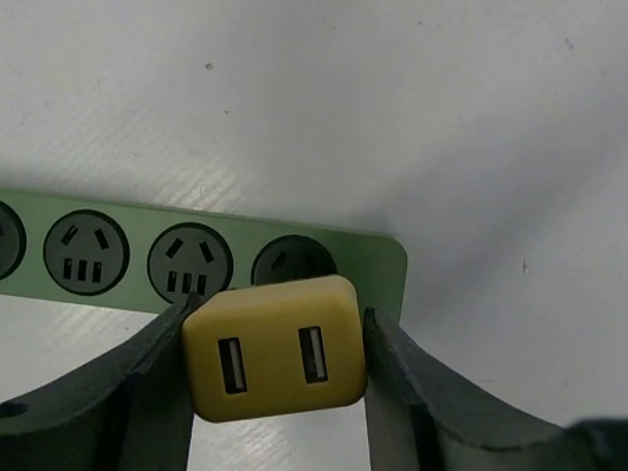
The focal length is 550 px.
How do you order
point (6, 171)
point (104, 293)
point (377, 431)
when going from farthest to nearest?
point (6, 171), point (104, 293), point (377, 431)

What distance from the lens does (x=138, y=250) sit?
226mm

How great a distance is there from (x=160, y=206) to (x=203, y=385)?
155 millimetres

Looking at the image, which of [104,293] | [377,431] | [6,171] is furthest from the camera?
[6,171]

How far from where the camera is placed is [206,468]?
262mm

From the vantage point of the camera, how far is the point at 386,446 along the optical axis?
0.101 meters

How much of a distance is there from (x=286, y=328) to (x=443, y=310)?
6.33 inches

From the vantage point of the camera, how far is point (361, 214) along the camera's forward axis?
0.849ft

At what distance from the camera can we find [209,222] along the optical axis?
8.99 inches

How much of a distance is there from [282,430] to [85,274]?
0.388 feet

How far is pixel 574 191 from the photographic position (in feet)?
0.857

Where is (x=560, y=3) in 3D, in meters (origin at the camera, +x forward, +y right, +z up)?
(0.257, 0.116, 0.109)

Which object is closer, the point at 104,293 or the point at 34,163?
the point at 104,293

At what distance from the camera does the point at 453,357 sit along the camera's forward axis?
26.3 cm

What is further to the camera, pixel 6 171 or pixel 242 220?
pixel 6 171

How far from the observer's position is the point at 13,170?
253mm

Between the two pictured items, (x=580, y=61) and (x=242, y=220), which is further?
(x=580, y=61)

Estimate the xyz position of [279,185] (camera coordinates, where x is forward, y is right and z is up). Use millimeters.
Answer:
(257, -16, 23)

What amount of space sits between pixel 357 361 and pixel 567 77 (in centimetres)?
20.6

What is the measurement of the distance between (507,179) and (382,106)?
0.069 m

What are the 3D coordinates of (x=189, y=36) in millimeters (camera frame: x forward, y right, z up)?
(253, -58, 92)

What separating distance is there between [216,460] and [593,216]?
218 mm

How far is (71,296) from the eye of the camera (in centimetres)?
22.6
